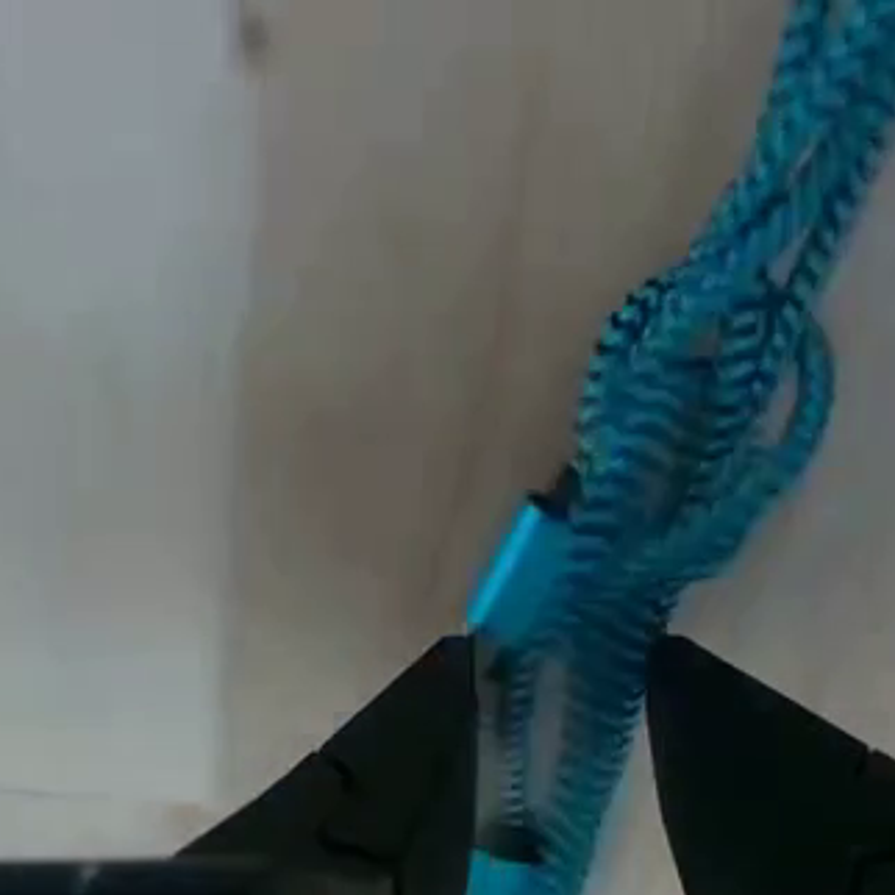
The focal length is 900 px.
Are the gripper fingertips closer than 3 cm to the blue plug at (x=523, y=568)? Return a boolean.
true
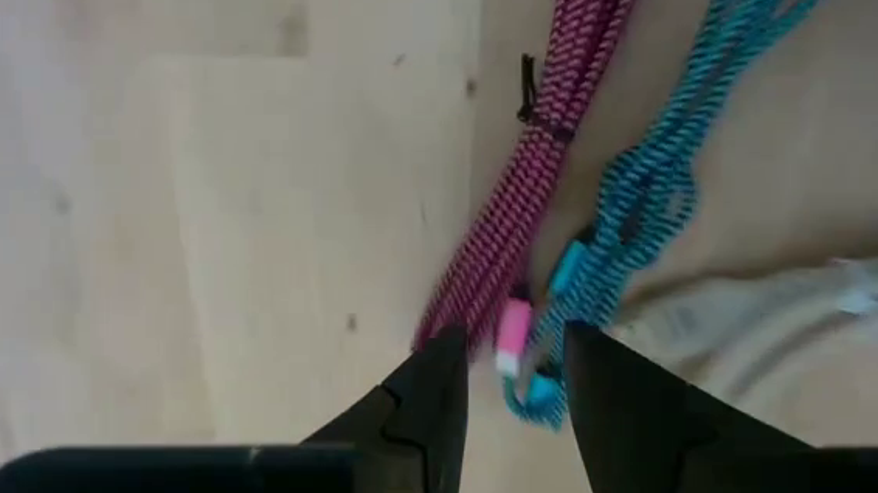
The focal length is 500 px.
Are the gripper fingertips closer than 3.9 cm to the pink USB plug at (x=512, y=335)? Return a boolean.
false
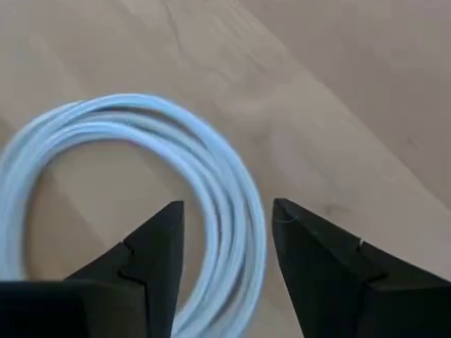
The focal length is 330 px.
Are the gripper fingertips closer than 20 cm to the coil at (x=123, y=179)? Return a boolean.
true
